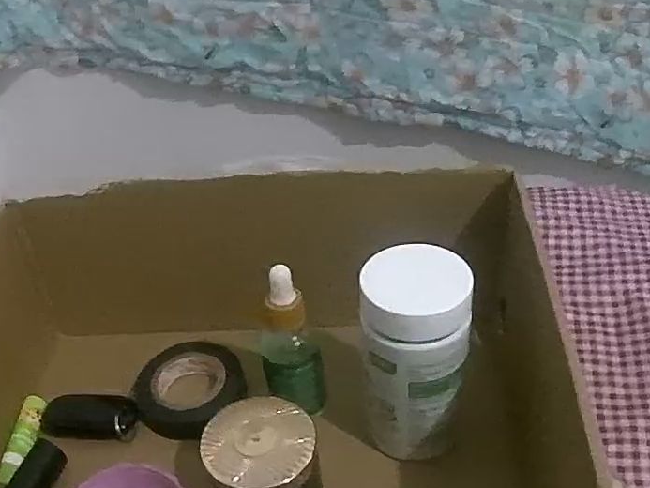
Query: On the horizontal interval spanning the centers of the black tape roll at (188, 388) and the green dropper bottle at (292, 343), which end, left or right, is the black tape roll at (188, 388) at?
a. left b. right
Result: a. left
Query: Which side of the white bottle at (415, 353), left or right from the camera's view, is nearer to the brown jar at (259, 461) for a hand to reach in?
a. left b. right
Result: a. left
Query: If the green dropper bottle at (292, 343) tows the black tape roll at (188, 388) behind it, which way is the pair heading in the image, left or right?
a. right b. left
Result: a. right
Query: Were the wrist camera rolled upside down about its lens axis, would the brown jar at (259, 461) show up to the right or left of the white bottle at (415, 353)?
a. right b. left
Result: a. right
